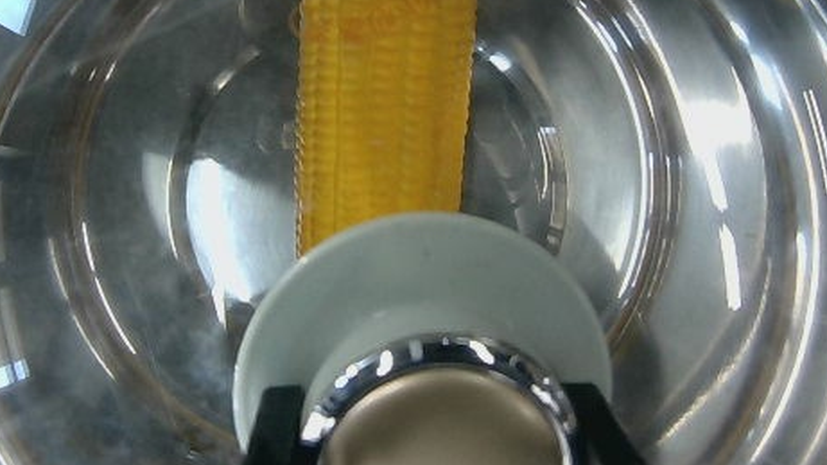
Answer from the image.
(1) Figure out the distance from the fingertips to the lid. Give it in cm.
Solution: 12.3
